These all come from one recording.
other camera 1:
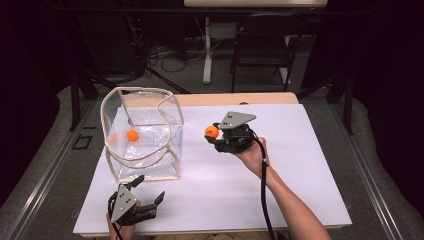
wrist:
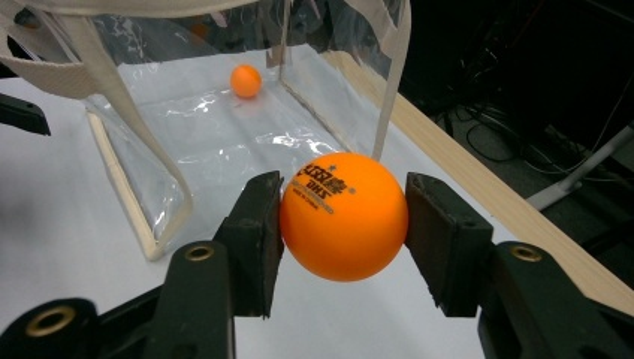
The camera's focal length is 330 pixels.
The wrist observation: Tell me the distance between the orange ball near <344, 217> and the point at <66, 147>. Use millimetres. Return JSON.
{"result_mm": 360}
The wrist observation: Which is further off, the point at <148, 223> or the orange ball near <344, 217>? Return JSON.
{"result": "point at <148, 223>"}
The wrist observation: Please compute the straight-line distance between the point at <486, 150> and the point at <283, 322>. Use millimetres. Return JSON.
{"result_mm": 1545}
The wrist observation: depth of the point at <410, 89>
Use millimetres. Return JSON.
{"result_mm": 1564}
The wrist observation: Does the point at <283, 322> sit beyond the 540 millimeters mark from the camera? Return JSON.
{"result": false}
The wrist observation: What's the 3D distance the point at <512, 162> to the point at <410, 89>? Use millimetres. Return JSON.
{"result_mm": 582}
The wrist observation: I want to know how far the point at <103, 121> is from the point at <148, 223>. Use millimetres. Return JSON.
{"result_mm": 147}
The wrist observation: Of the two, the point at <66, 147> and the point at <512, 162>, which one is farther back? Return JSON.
{"result": "point at <512, 162>"}
